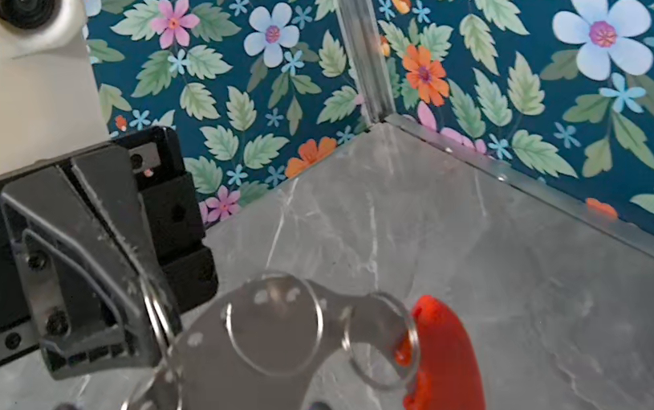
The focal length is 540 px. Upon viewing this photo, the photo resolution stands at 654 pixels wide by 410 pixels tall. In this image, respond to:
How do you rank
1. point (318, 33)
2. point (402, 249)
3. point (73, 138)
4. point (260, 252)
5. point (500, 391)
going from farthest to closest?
point (318, 33) > point (260, 252) > point (402, 249) > point (500, 391) > point (73, 138)

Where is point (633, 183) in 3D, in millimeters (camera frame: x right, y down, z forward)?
(282, -26, 617)

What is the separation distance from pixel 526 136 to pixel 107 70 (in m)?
0.518

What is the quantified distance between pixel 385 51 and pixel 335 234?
11.56 inches

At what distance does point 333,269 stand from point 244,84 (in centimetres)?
29.5

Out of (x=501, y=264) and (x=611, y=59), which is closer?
(x=611, y=59)

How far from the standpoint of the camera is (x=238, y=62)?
771 millimetres

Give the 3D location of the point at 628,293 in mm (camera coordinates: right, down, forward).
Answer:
(248, 65, 568)

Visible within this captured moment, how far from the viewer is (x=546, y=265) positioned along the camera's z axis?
609 millimetres

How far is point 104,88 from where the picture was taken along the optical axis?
0.679 m

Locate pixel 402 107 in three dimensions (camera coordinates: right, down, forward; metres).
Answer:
(0.109, -0.146, 0.883)

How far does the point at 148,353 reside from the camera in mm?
132

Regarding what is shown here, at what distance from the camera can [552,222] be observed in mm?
647

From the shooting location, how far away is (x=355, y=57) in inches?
33.87

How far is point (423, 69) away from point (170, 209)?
24.50 inches

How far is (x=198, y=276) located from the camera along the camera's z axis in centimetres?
22.2

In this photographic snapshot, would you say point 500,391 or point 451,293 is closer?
point 500,391

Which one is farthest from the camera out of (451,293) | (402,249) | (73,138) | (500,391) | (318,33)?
(318,33)

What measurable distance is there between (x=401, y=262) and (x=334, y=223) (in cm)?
10.6

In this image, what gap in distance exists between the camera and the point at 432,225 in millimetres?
682

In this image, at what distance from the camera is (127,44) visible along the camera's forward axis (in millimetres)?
670

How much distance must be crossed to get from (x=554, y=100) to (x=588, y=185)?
0.306 feet
